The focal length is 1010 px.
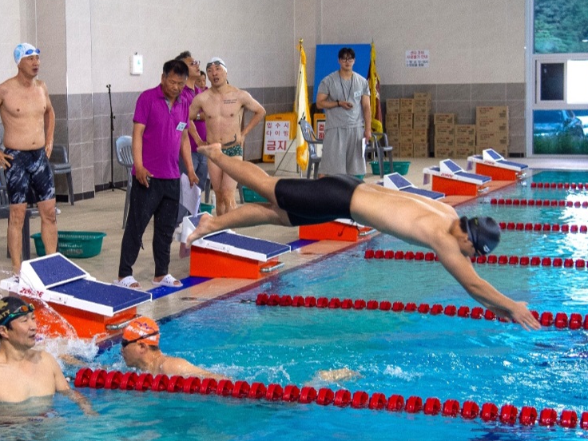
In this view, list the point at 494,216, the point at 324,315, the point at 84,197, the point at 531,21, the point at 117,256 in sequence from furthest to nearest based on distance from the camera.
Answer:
the point at 531,21 → the point at 84,197 → the point at 494,216 → the point at 117,256 → the point at 324,315

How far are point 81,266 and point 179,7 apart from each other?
7.89 meters

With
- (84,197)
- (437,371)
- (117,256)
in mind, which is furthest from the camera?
(84,197)

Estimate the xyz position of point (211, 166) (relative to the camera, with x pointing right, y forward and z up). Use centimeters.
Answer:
(-71, 869, 47)

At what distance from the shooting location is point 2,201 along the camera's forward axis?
8.99m

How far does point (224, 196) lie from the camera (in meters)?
8.57

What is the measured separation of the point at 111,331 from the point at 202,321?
0.66 meters

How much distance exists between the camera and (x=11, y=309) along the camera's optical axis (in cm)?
444

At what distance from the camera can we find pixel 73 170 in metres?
12.6

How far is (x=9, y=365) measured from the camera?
458 centimetres

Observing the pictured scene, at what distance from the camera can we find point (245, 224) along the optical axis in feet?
18.0

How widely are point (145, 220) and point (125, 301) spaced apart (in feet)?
4.45

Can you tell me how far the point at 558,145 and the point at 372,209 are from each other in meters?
13.9

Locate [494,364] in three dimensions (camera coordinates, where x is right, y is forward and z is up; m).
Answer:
(1.12, 5.64, -0.80)

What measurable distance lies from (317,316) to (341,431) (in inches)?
81.0

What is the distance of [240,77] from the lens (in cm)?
1682

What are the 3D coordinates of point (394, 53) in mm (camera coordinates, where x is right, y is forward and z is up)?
(1856, 18605, 3084)

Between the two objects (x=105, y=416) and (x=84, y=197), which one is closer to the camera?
(x=105, y=416)

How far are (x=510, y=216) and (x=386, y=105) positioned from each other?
8052 mm

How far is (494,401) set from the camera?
5.03 metres

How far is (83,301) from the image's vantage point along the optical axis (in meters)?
5.73

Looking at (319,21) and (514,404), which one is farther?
(319,21)

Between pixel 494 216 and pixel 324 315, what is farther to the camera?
pixel 494 216
